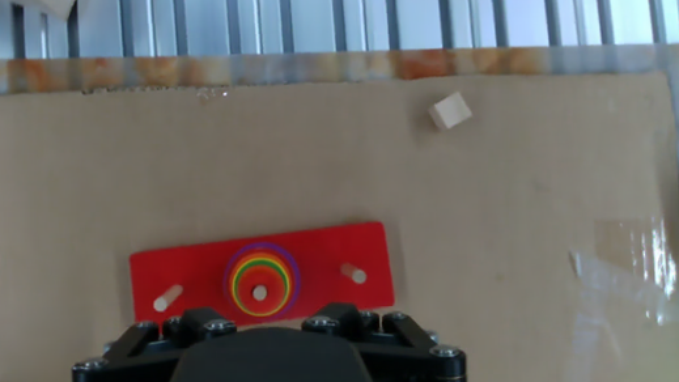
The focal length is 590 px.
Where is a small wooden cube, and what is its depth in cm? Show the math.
Location: (449, 113)
Opposite edges: (433, 121), (464, 104)
Apparent span = √((464 − 433)² + (121 − 104)²) = 35 px
Real span ≈ 2.4 cm
Distance = focal length × real span ÷ apparent span = 590 × 2.4 ÷ 35 = 40.5 cm
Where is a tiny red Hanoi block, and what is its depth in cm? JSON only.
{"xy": [266, 279], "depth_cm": 36.6}
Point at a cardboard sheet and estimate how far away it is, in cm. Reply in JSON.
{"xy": [42, 185], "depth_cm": 43.1}
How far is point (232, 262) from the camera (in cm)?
40.5
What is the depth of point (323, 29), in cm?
44.9
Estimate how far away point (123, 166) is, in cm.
43.3
